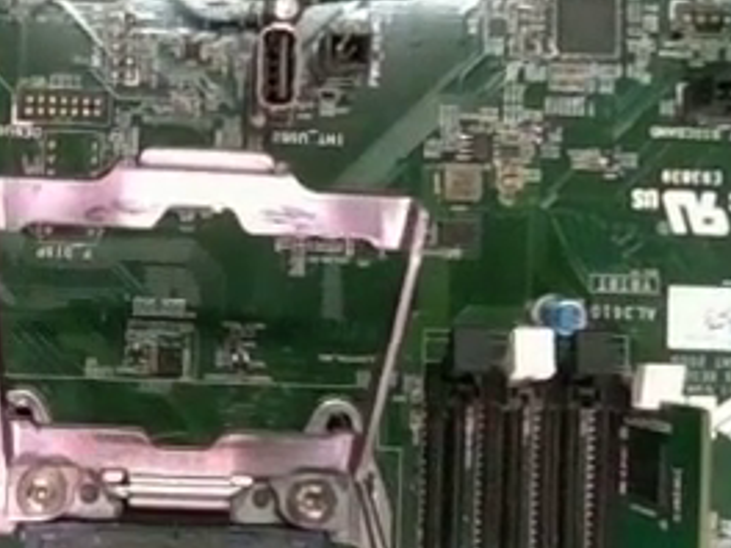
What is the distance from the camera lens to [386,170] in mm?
201

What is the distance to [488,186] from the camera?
205 millimetres

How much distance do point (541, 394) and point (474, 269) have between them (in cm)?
2.5

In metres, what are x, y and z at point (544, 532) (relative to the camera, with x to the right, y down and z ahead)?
(0.030, 0.045, 0.200)

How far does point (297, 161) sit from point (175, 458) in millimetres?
57

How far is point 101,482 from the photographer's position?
0.603ft

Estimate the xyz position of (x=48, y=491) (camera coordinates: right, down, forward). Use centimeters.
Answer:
(-5.4, 3.7, 18.1)

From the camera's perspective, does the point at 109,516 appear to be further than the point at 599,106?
No

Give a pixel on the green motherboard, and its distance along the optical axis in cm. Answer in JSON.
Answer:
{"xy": [629, 117], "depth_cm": 21.0}

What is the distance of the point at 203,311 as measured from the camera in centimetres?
19.4

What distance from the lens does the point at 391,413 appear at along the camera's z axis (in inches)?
7.85

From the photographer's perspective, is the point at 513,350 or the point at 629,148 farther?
the point at 629,148

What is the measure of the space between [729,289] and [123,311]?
0.110 meters

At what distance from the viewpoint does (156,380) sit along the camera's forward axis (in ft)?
0.629

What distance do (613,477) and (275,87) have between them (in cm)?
8.9

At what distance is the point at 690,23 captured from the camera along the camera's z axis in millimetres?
213

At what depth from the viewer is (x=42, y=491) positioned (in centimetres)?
18.1

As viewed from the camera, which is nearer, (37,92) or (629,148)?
(37,92)
